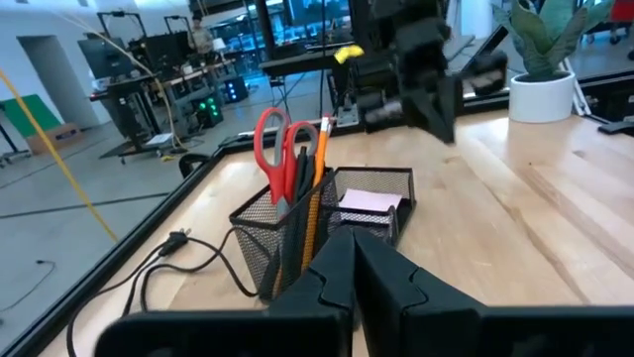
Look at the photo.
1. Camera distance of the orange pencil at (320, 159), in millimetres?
Approximately 309 millimetres.
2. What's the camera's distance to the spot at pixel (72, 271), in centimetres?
Depth: 198.7 centimetres.
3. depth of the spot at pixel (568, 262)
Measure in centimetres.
Roughly 28.5 centimetres from the viewpoint.
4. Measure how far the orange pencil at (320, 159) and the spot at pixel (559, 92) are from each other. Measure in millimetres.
Just about 492 millimetres.
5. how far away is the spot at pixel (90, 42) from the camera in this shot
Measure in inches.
Around 134.7 inches.
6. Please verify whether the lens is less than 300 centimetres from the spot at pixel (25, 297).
Yes.
